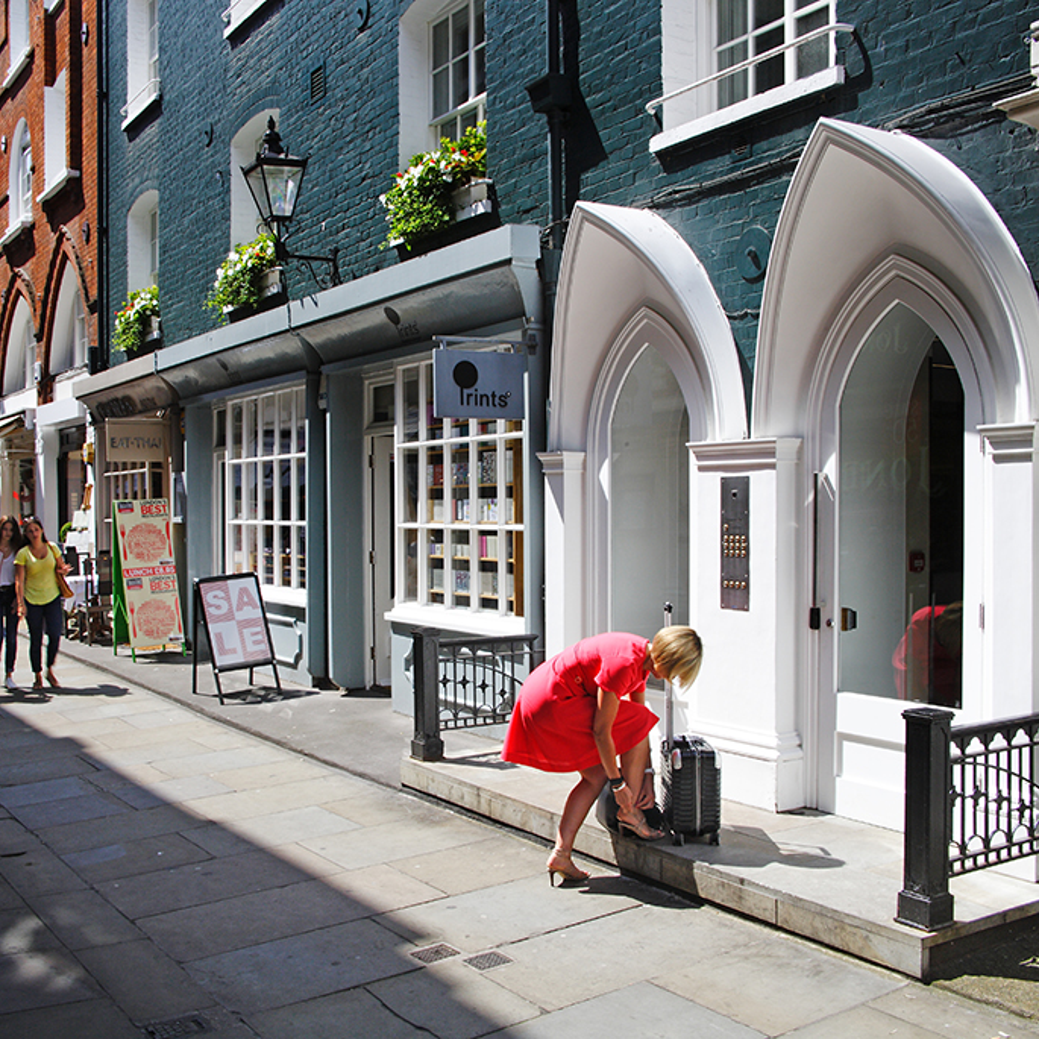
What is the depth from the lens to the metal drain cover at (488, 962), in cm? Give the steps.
Edge pixels: (464, 960), (512, 959)
Real size across the line of sight ≈ 19.9 cm
Size in pixels = sqrt((512 - 464)^2 + (960 - 959)^2) = 48 px
Focal length ≈ 1150 px
Distance = focal length * real size / size in pixels = 1150 * 19.9 / 48 = 476.8 cm
